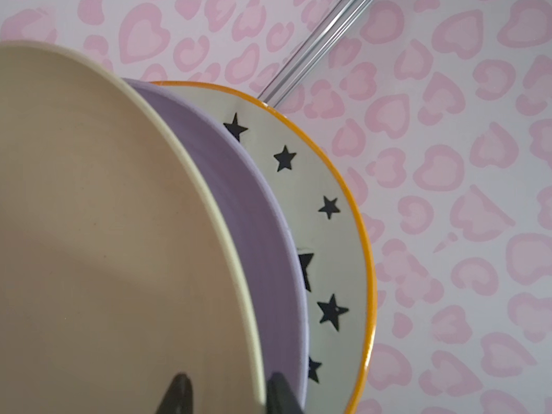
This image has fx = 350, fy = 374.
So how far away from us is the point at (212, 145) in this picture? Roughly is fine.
Close to 13 cm.
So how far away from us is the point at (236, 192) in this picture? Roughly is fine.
Close to 13 cm.
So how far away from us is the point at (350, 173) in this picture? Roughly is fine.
Close to 65 cm.
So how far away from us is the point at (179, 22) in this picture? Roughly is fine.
Close to 44 cm.
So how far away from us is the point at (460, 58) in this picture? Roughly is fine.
Close to 60 cm.
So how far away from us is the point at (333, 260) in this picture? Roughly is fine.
Close to 18 cm.
